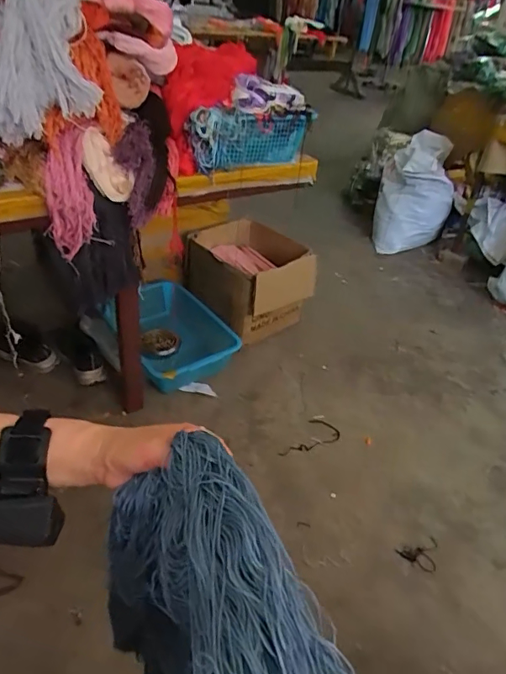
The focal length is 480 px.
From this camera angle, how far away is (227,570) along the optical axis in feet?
0.886

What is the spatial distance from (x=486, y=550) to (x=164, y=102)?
1234mm

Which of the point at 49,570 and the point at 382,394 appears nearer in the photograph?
the point at 49,570

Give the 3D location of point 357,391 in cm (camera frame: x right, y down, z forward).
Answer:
(33.5, 17.3, 154.4)

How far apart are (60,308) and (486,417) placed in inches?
59.23

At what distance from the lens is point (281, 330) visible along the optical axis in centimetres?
171.7

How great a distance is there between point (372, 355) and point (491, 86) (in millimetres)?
1543

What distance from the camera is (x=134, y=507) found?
1.245 ft

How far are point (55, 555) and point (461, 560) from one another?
0.886 m

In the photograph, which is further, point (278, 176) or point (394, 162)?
point (394, 162)

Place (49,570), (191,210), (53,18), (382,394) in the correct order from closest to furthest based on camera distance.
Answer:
(53,18) < (49,570) < (382,394) < (191,210)

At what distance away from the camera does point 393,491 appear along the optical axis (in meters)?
1.229

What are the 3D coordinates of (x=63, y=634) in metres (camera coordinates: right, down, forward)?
(-0.363, 0.569, 0.924)

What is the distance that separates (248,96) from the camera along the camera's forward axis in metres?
1.035

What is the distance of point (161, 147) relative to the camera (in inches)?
38.07

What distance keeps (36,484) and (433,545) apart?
1010 millimetres

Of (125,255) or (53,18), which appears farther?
(125,255)

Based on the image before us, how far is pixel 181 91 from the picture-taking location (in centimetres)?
100.4

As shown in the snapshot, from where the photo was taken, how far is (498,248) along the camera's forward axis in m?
2.192

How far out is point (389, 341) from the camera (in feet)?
5.857

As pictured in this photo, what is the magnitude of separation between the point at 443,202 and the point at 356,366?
40.44 inches

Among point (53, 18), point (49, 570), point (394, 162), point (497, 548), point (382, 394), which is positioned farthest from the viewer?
point (394, 162)

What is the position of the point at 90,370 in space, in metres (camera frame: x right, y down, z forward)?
(-0.474, 0.097, 1.407)
